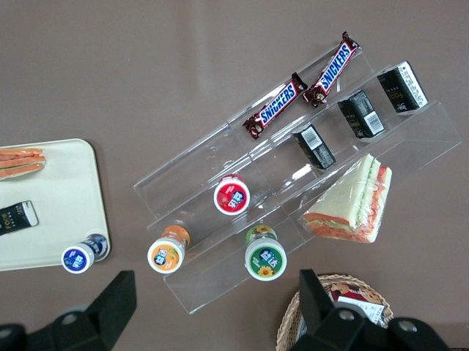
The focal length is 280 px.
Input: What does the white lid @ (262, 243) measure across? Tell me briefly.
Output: 5.5 centimetres
